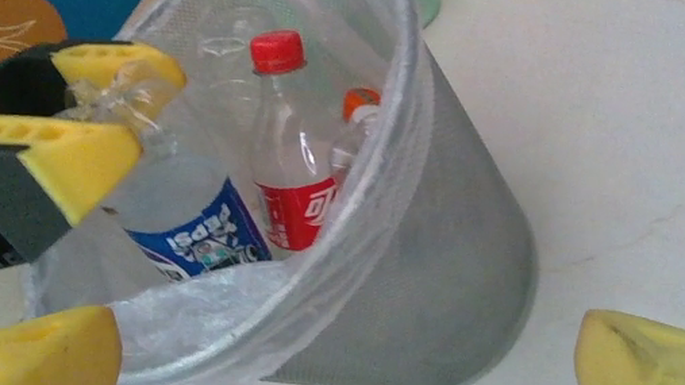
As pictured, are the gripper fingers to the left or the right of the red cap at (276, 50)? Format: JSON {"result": "right"}
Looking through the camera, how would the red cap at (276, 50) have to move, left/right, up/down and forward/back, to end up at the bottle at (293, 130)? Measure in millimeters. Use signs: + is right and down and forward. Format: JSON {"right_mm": 8, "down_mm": 43, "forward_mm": 16}
